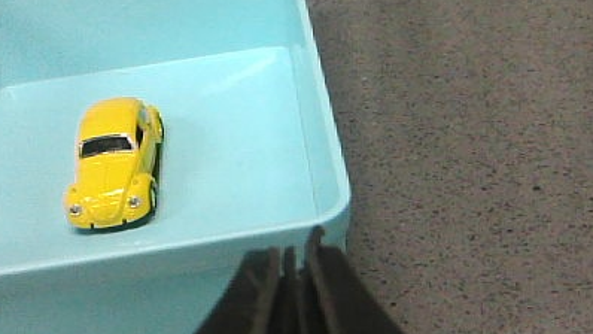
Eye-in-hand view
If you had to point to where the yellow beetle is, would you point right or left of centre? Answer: Left
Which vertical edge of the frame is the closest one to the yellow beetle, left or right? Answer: Left
